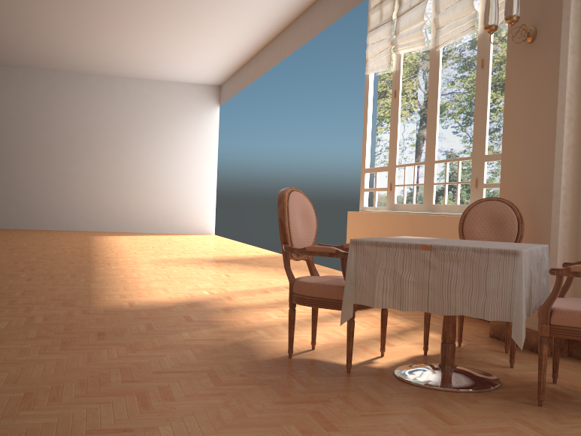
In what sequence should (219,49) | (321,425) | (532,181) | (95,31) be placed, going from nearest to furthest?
(321,425), (532,181), (95,31), (219,49)

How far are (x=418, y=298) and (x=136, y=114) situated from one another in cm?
1526

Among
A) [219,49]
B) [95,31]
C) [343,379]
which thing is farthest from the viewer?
[219,49]

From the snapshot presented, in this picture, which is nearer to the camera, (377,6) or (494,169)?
(494,169)

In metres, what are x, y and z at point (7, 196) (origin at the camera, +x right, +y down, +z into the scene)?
(-7.01, -0.53, 16.40)

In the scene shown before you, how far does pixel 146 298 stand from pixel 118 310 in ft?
2.10

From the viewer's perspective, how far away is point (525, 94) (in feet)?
13.9

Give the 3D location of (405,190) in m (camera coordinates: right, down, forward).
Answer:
(1.19, -0.28, 6.92)

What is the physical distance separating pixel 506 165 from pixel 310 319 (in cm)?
173

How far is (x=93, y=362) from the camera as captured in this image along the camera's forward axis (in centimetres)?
330

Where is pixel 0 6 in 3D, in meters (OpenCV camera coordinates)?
(-4.89, -3.56, 11.16)

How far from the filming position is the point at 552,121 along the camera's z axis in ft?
13.1

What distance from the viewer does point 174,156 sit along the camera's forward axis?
1755 centimetres

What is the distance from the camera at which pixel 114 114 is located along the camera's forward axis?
17.1 meters

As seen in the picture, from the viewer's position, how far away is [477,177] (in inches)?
222

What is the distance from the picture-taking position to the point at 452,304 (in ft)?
9.54

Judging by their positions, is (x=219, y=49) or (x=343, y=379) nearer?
(x=343, y=379)

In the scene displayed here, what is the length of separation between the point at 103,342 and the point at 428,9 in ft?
15.2

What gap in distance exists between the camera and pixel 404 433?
246cm

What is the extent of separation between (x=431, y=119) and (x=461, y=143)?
624mm

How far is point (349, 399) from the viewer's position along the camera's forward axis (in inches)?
113

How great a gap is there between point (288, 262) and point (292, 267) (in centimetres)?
555

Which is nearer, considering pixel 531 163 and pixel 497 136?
pixel 531 163
